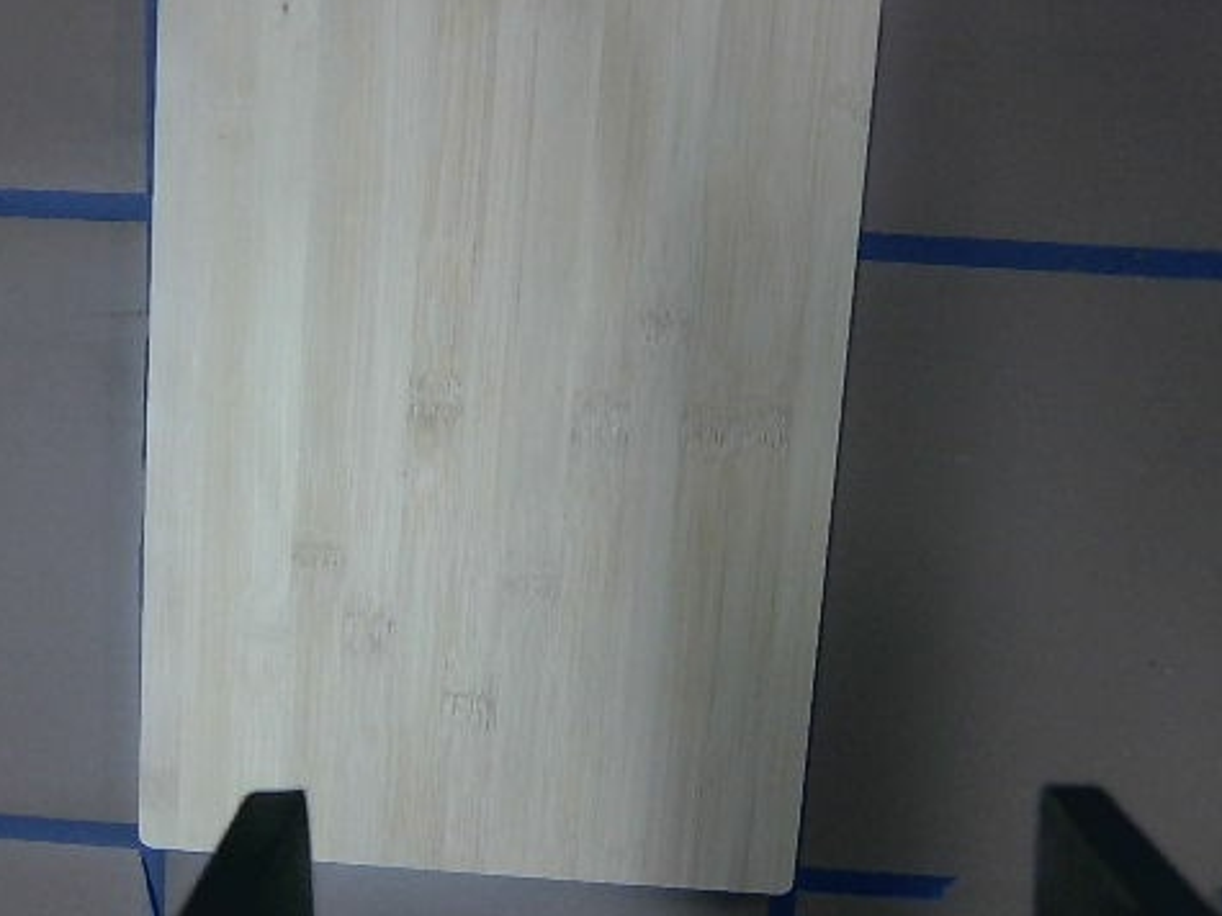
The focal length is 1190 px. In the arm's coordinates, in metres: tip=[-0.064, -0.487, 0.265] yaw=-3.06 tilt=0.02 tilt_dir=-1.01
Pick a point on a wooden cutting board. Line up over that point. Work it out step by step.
Wooden cutting board: pixel (508, 217)
Going straight down, the gripper lands at: (619, 483)
Gap right in the picture ≈ -0.038 m
Gap up in the picture ≈ 0.093 m
Picture right, in the arm's axes = (cos(yaw), sin(yaw)) = (cos(-3.06), sin(-3.06)) = (-0.997, -0.082)
Picture up, in the arm's axes = (-sin(yaw), cos(yaw)) = (0.082, -0.997)
Move = gap right · picture right + gap up · picture up = -0.038 · (-0.997, -0.082) + 0.093 · (0.082, -0.997) = (0.046, -0.090) m
New position = tip + move = (-0.064, -0.487) + (0.046, -0.090) = (-0.018, -0.577) m
Distance to move = √(0.046² + (-0.090)²) = 0.101 m
Lined up before the move (within 0.02 m)? 0.101 ≥ 0.02, so no
